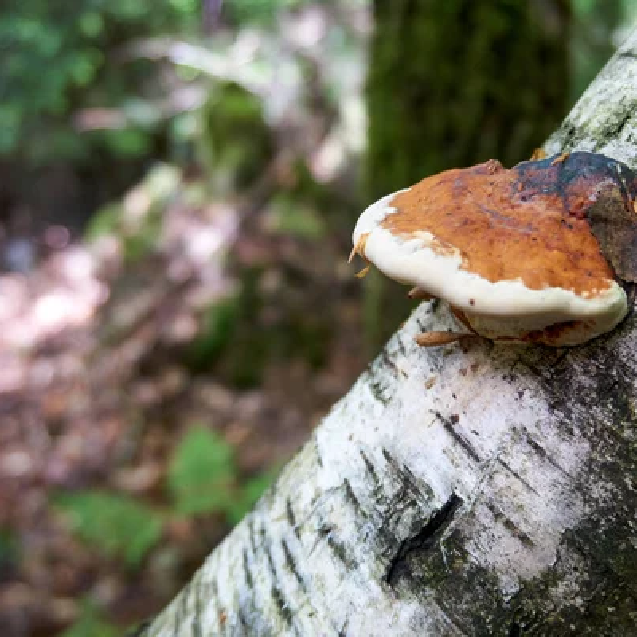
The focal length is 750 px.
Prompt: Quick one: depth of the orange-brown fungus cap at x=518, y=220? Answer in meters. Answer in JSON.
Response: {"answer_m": 0.247}

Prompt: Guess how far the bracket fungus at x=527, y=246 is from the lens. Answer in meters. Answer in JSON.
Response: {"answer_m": 0.238}

